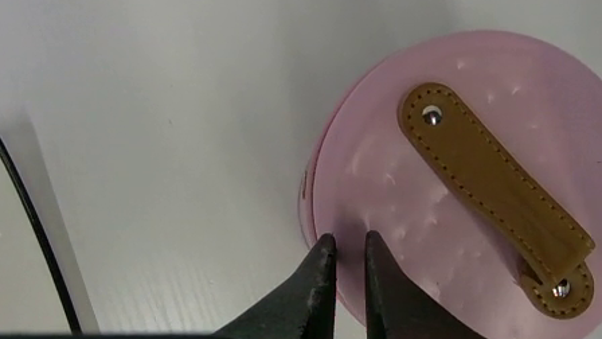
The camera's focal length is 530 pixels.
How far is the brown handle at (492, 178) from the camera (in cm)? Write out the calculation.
True size ~ 7.7 cm
Opposite edges: (421, 85), (589, 306)
Size in the image = sqrt((589 - 421)**2 + (306 - 85)**2) = 278 px
Distance = focal length * true size / size in the image = 530 * 7.7 / 278 = 14.7 cm
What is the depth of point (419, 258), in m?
0.15
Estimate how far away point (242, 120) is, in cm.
30.3
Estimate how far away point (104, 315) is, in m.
0.29
